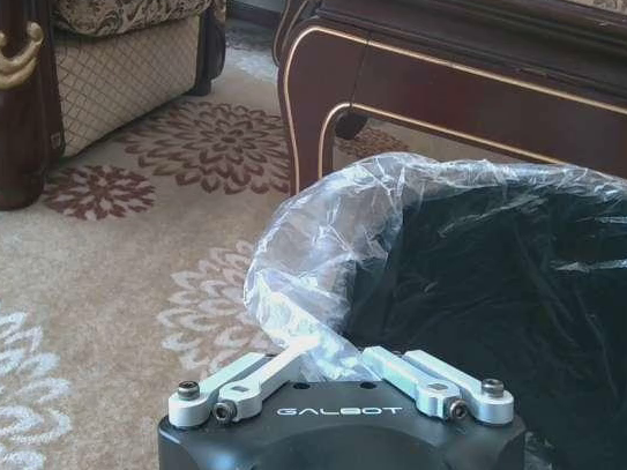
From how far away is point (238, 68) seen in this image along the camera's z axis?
1813mm

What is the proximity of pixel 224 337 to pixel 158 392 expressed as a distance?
0.13 metres

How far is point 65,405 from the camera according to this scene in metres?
0.53

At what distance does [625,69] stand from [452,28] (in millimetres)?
223

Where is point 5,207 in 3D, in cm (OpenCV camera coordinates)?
(-55.0, -5.0, 79.0)

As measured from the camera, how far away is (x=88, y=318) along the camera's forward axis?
2.107 feet

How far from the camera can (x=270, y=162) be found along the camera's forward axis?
1191 mm

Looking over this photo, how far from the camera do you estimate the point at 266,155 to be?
3.998ft

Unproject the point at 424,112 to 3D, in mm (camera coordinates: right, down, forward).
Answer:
(164, -181, 678)

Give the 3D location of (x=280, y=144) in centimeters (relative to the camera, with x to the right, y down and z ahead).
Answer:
(-9.6, -25.6, 129.5)

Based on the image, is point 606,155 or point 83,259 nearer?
point 606,155

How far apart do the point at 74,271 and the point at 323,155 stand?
443 mm

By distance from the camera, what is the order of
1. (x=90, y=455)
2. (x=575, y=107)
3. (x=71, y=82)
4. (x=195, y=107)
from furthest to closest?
(x=195, y=107)
(x=71, y=82)
(x=575, y=107)
(x=90, y=455)

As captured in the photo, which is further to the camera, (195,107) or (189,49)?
(195,107)

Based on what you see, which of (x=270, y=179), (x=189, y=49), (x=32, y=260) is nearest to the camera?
(x=32, y=260)

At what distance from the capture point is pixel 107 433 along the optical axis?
513mm

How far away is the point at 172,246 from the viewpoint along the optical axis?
2.687 ft

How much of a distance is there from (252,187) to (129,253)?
36.3 cm

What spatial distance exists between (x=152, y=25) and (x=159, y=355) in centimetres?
79.3

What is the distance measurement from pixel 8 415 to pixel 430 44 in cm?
69.9

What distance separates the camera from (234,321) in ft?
2.30

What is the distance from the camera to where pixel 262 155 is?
3.981 feet

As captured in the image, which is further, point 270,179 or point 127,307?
point 270,179
